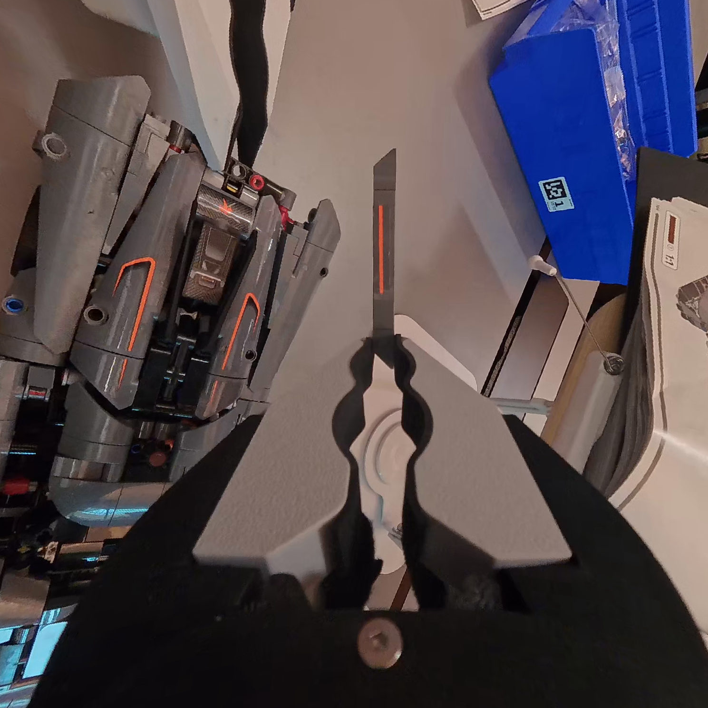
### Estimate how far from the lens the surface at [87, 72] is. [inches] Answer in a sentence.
From where the picture was taken, the surface at [87, 72] is about 8.2 inches away.

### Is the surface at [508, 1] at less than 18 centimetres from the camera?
No

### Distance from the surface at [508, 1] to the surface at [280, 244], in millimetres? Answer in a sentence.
The segment joining the surface at [280, 244] and the surface at [508, 1] has a length of 382 millimetres.

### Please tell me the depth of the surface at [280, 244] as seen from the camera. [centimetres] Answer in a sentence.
The distance between the lens and the surface at [280, 244] is 19.0 centimetres.

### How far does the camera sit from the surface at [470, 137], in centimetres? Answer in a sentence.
The z-distance from the camera to the surface at [470, 137] is 37.4 centimetres.

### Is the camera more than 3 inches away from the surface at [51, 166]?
Yes

